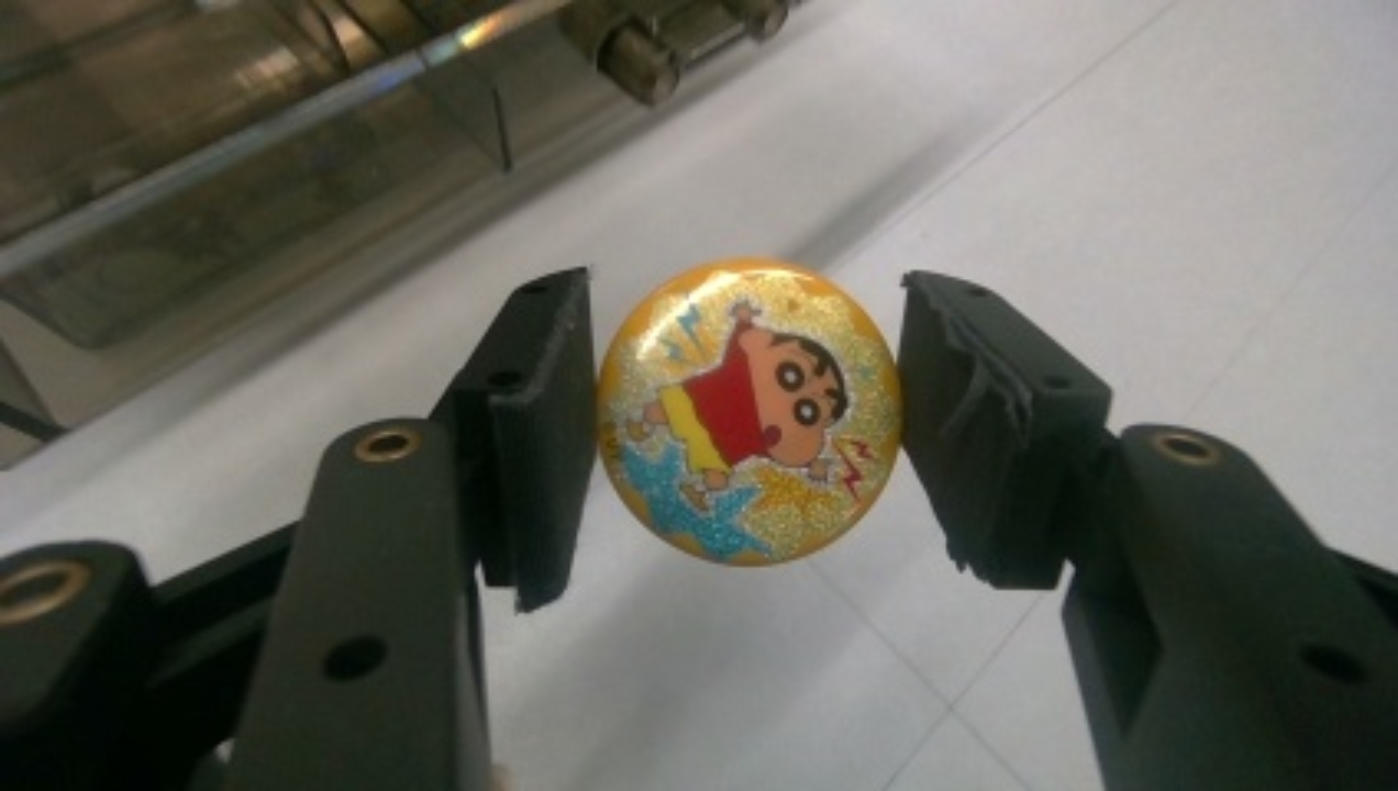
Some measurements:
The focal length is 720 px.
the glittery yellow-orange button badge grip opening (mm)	39
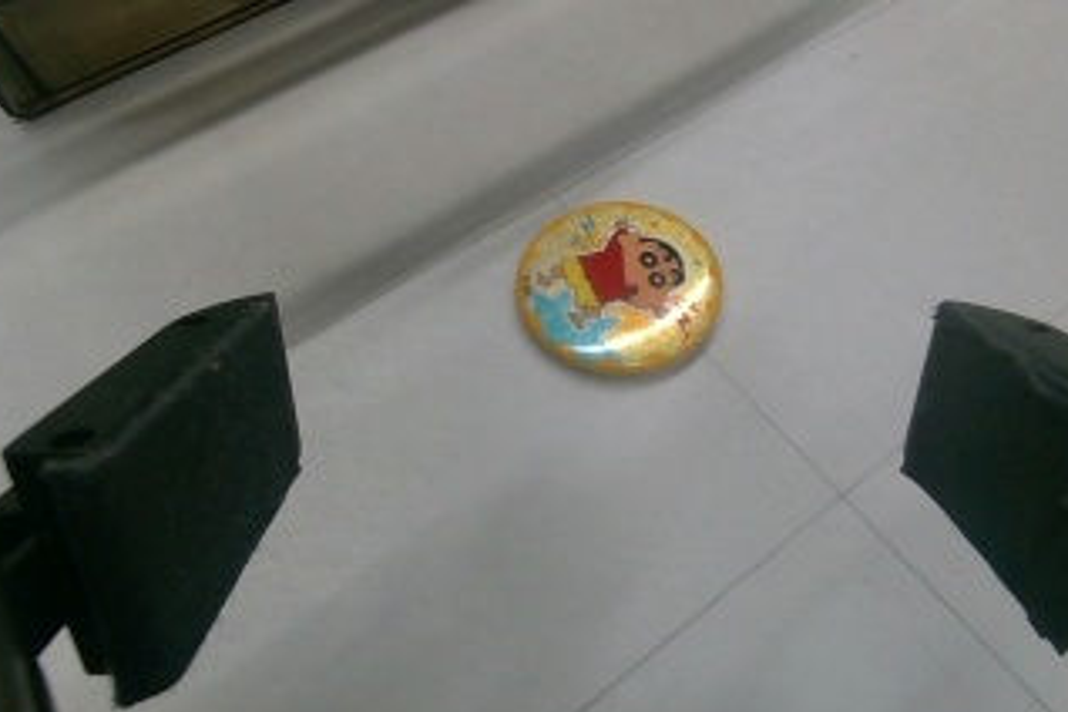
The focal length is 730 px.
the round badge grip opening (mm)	42
